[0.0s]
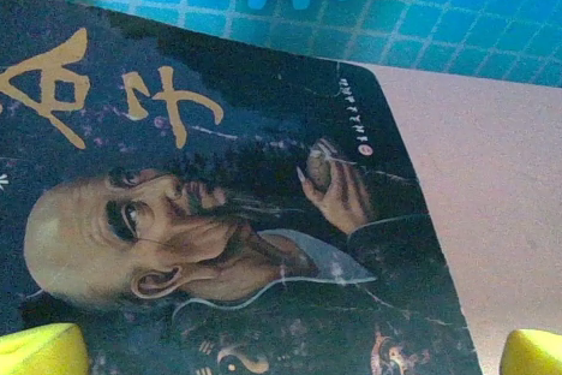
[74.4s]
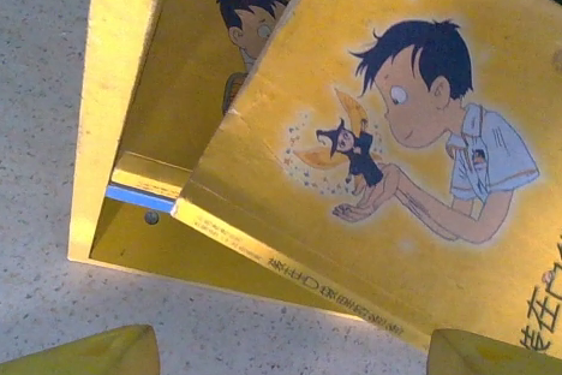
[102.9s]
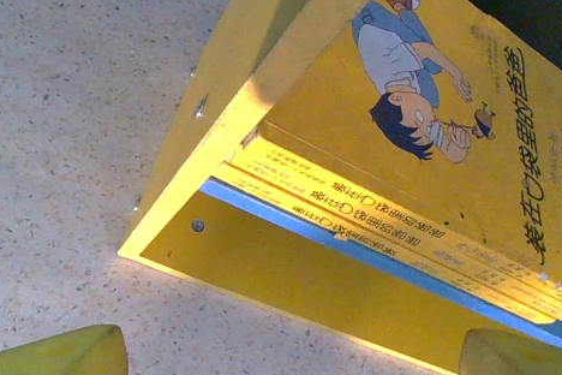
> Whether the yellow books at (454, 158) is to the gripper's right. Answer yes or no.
Yes.
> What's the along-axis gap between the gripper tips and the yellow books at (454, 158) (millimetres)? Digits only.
134
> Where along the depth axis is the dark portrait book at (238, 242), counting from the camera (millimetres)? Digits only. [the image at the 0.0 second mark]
132
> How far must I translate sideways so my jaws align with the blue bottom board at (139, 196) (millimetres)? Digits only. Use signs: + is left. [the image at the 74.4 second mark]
60
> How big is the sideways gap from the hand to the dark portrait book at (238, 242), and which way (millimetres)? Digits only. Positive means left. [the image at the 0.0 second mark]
15
